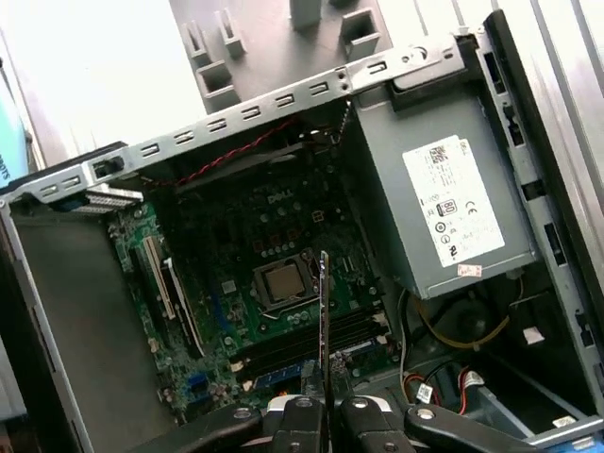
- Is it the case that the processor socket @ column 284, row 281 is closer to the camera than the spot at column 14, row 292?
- no
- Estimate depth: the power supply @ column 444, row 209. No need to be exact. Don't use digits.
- two hundred forty millimetres
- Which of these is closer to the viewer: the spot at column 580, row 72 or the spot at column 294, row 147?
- the spot at column 294, row 147
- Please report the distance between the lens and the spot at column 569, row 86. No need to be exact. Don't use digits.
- three hundred eighty-seven millimetres
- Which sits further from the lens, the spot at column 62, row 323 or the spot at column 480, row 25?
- the spot at column 62, row 323
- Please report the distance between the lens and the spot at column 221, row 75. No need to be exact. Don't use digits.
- three hundred seventy-two millimetres
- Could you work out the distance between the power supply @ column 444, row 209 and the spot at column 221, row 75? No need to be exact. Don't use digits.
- two hundred fifty-eight millimetres
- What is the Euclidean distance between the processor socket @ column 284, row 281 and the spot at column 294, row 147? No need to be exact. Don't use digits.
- one hundred seventy-four millimetres
